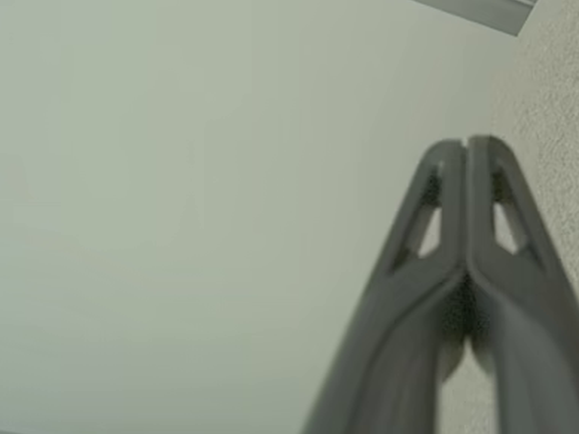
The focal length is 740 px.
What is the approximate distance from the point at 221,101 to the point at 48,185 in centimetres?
26.7

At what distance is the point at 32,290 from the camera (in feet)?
3.78

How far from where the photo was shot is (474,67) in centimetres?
82.1

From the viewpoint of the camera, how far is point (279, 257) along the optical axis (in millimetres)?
1063

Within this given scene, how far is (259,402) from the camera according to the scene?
1.29 m

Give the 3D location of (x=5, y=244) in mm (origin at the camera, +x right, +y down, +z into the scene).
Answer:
(-375, 31, 1095)

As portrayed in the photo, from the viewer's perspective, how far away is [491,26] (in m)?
0.78

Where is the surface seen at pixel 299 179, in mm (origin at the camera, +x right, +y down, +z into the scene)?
(14, -49, 965)

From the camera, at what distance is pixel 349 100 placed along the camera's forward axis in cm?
87.2

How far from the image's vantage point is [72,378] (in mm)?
1281

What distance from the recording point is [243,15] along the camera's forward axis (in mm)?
814

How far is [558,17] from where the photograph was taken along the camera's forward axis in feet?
1.21

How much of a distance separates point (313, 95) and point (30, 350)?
0.64 m

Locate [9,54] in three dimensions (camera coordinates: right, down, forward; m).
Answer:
(-0.313, -0.188, 0.887)
